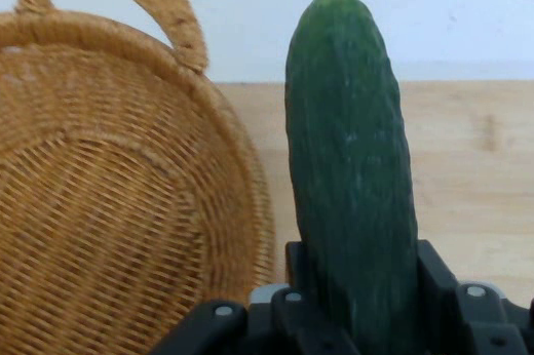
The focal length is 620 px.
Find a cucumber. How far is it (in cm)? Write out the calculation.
Pixel: (349, 154)
Opposite edges: (293, 184), (409, 172)
Size in the image = sqrt((409 - 293)**2 + (184 - 172)**2) = 117 px
Physical size ~ 3.2 cm
Distance from the camera = focal length * physical size / size in the image = 620 * 3.2 / 117 = 17.0 cm
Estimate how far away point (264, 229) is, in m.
0.279
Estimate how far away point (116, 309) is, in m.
0.349
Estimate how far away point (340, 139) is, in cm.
16.1
